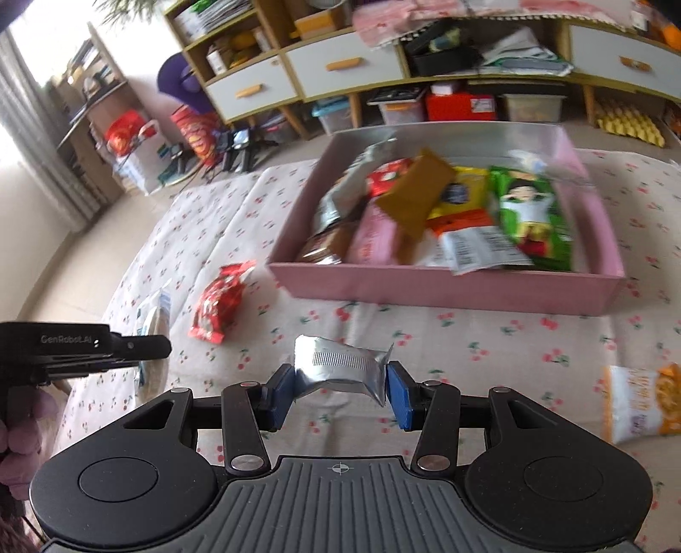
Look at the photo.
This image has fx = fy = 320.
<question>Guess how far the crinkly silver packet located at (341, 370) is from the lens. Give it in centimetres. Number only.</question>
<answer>12.7</answer>
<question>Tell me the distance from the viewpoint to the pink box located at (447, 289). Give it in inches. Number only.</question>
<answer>7.7</answer>
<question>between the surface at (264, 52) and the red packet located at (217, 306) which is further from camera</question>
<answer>surface at (264, 52)</answer>
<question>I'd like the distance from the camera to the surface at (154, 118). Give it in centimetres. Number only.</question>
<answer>140.6</answer>
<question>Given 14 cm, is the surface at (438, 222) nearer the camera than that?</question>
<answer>nope</answer>
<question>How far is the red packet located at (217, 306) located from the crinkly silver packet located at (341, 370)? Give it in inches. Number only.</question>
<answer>6.6</answer>
